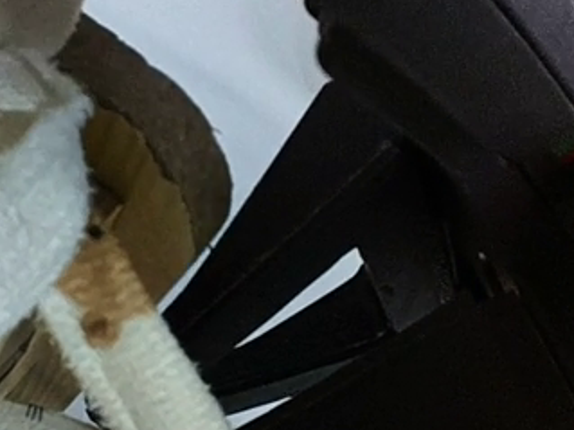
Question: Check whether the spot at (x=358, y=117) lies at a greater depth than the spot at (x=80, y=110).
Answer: yes

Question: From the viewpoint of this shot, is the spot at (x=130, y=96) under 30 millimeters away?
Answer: no

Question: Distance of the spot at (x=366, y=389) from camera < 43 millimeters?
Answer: no

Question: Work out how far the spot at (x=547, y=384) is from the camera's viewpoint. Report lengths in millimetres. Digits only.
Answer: 63

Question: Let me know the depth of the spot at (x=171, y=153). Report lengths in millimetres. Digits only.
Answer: 62

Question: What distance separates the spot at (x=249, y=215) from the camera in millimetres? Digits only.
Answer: 98

